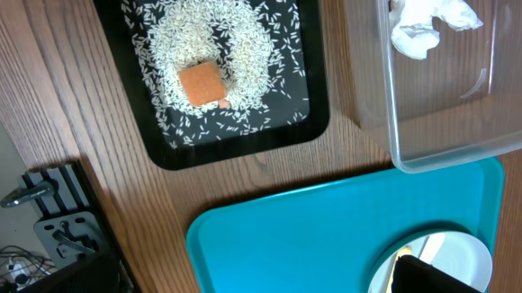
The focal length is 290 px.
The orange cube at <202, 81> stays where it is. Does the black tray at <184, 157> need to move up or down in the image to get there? up
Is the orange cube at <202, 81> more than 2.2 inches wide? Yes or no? no
